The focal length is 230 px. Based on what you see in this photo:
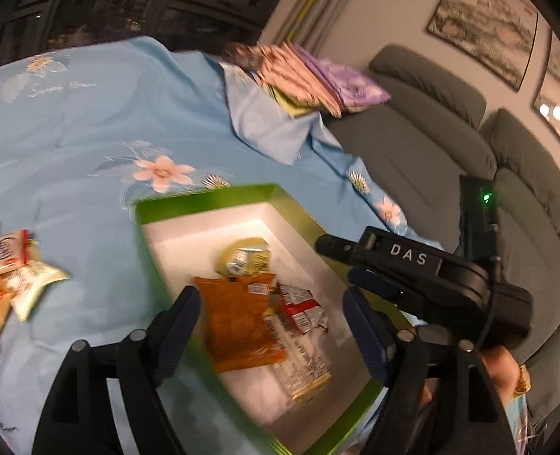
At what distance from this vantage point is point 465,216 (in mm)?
110

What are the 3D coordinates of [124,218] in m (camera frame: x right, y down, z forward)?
(-0.204, -0.013, 0.249)

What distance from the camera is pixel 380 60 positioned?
743mm

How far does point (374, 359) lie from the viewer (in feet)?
0.232

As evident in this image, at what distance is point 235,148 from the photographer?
52.6 centimetres

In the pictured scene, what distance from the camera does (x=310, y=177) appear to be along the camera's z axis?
0.595m

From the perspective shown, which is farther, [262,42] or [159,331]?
[262,42]

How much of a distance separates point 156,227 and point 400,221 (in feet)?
1.941

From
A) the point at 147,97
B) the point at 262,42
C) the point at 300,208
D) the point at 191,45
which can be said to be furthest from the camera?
the point at 262,42

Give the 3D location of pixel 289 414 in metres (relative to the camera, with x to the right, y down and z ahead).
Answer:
(0.010, 0.174, 0.160)

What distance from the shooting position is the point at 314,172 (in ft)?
2.027

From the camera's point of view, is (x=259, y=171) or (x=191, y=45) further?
(x=191, y=45)

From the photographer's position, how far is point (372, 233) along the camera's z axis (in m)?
0.122

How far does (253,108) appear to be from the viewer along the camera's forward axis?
56.1 centimetres

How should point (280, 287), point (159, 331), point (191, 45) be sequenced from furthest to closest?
point (191, 45)
point (280, 287)
point (159, 331)

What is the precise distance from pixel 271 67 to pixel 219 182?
0.466 metres

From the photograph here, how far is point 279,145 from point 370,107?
41.9 cm

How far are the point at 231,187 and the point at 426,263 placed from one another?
229mm

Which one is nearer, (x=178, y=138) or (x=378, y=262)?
(x=378, y=262)

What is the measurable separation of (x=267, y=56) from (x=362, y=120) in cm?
38.5

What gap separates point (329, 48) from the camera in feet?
3.353

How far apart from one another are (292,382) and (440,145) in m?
0.853

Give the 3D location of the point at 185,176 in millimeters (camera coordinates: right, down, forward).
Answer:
(-160, -86, 358)
